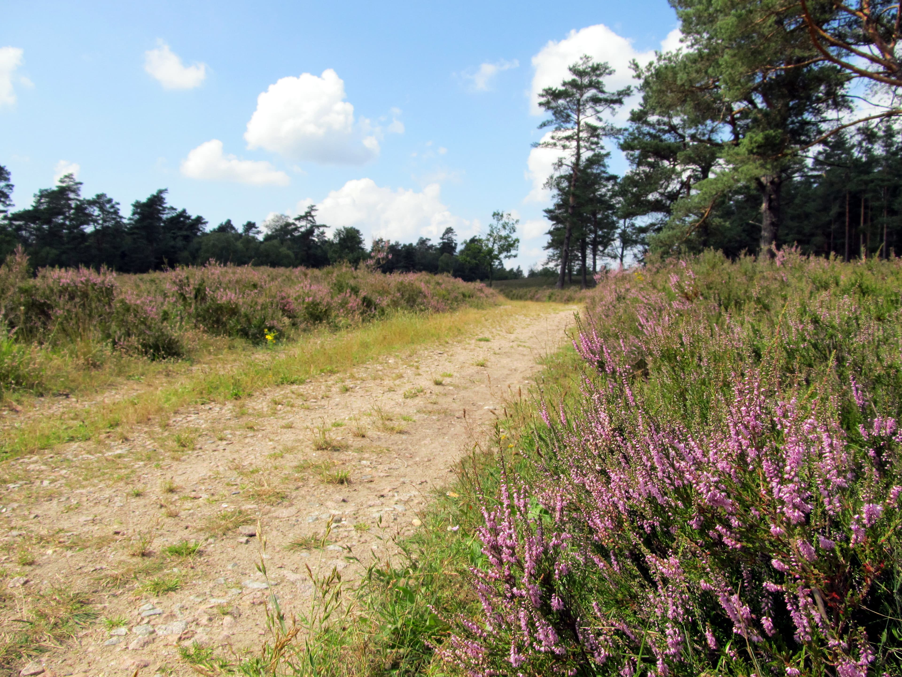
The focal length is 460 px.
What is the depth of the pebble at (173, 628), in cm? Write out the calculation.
Opposite edges: (155, 629), (187, 626)
True size ≈ 15.6 cm
Size in pixels = √((187 - 155)² + (629 - 626)²) = 32 px
Distance = focal length × true size / size in pixels = 460 × 15.6 / 32 = 224.2 cm
